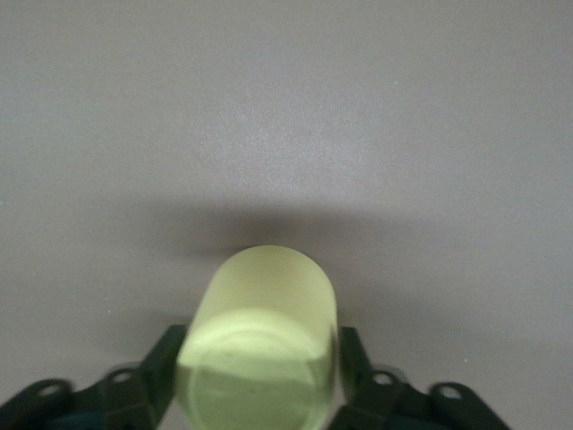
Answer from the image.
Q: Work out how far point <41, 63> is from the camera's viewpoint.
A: About 19.2 centimeters
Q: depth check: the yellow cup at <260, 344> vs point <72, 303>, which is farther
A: Point <72, 303>
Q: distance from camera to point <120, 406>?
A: About 9.8 centimeters
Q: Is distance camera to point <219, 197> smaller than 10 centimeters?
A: No
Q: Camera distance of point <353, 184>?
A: About 19.4 centimeters
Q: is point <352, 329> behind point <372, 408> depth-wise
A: Yes
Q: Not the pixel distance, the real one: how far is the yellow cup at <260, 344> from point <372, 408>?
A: About 4.1 centimeters
